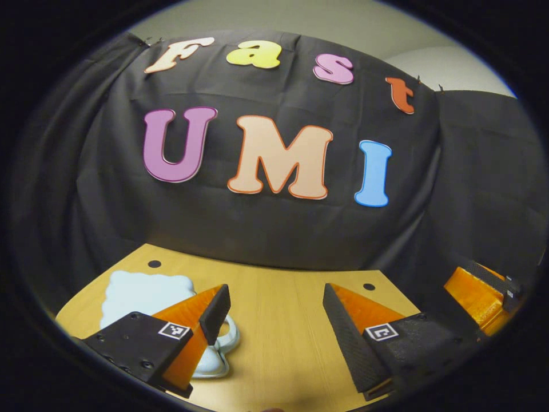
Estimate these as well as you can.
The depth of pixel <295, 242> is 0.65 meters.
The z-distance from the camera to pixel <378, 121> is 0.58 meters.
The distance between the lens and pixel <256, 328> is 0.37 meters.
Pixel <245, 73> appears at a camera distance of 0.50 meters.
The picture puts pixel <154, 142> at a depth of 0.52 meters.
